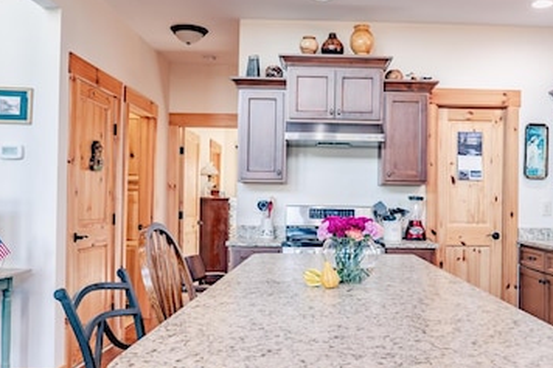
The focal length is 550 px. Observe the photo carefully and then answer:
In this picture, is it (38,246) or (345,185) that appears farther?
(345,185)

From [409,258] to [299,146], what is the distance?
2.07 metres

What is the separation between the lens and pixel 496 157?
471 cm

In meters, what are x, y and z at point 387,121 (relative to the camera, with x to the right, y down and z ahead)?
(0.91, -0.50, 4.39)

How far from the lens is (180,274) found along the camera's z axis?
2.39 m

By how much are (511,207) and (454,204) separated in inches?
19.5

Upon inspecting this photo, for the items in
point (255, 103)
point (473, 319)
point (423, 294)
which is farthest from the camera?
point (255, 103)

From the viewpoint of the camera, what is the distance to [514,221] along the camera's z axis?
15.0ft

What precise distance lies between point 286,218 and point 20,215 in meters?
1.96

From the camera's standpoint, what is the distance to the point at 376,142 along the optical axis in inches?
171

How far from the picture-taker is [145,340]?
114cm

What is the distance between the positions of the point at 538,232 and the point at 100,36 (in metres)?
3.97

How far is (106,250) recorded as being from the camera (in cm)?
477

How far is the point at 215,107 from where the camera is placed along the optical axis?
20.8 feet

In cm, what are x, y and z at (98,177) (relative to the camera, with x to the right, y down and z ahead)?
(-140, -5, 460)

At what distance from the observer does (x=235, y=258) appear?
418 cm

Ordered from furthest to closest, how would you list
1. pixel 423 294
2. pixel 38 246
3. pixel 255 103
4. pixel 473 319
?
pixel 255 103 → pixel 38 246 → pixel 423 294 → pixel 473 319

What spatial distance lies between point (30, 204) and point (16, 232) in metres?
0.21

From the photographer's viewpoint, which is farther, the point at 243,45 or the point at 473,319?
the point at 243,45

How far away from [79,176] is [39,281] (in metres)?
0.82

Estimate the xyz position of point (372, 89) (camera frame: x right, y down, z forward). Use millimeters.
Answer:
(769, -754, 4345)

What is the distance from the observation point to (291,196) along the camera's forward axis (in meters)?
4.73
